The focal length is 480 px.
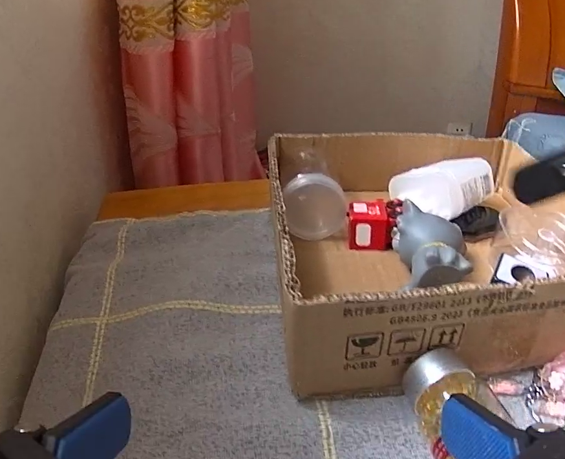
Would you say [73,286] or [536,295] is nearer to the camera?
[536,295]

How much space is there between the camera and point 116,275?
0.371 meters

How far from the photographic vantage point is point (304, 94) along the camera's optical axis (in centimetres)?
129.9

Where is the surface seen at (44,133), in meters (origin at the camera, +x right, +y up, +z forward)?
(-0.205, 0.088, 0.378)

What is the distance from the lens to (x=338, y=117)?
134.2 cm

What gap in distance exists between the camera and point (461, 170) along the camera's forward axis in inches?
15.59

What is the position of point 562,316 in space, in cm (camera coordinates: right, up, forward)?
(17.2, -4.9, 25.6)

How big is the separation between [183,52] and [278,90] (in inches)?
29.07

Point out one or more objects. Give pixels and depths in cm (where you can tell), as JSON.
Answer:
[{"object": "pink curtain", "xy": [189, 44], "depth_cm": 56.2}, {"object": "white bottle", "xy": [444, 180], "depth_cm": 38.6}, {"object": "clear plastic jar", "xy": [308, 202]}, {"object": "silver cap", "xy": [425, 371], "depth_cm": 24.6}, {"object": "open cardboard box", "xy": [460, 328], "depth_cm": 25.1}, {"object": "clear dish", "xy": [547, 238]}]

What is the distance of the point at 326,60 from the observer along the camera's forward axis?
1256 mm

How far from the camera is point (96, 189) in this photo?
52.3 cm

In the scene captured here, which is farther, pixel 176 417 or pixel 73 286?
pixel 73 286

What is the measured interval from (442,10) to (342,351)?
124.9cm

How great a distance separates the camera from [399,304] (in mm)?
236

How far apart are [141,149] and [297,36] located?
2.468ft

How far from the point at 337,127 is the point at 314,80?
0.158 m

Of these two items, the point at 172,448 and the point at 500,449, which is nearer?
the point at 500,449

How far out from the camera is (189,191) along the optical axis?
504 millimetres
